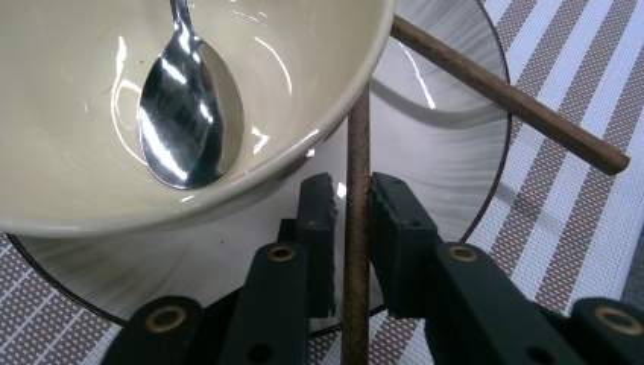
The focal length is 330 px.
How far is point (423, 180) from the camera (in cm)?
12.6
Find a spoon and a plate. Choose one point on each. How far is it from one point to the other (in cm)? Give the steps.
Spoon: at (189, 114), depth ≈ 10.1 cm
Plate: at (442, 128), depth ≈ 13.1 cm
Difference in the image plane ≈ 8.9 cm
Depth difference = 13.1 - 10.1 = 3.0 cm
Distance = sqrt(difference in the image plane^2 + depth difference^2) = sqrt(8.9^2 + 3.0^2) = 9.4 cm
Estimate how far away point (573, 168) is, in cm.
14.6
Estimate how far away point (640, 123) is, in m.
0.15
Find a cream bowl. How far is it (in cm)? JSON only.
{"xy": [78, 152], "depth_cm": 10.7}
